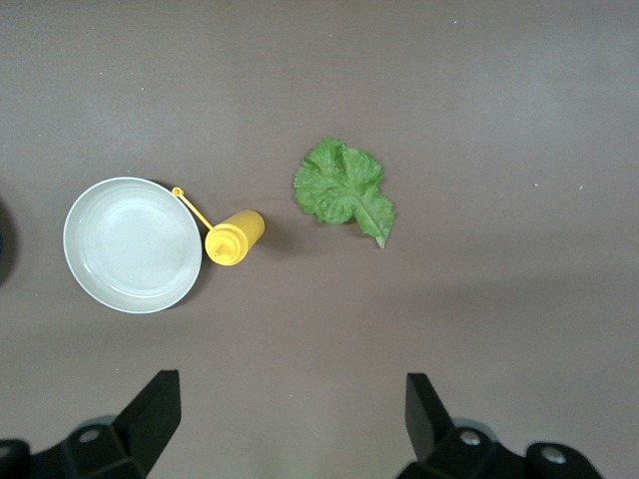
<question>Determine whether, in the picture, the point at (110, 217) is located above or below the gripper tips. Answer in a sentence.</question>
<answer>In the picture, the point at (110, 217) is above the gripper tips.</answer>
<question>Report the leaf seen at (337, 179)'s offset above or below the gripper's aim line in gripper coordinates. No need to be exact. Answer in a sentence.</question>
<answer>In the gripper's frame, the vertical correction needed to align with the leaf seen at (337, 179) is 102 mm up.</answer>
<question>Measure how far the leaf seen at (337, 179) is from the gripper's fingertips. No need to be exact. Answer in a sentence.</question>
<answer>Measured from the fingertips, the leaf seen at (337, 179) is 402 mm away.</answer>
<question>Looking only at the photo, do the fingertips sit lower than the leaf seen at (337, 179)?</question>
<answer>Yes.</answer>
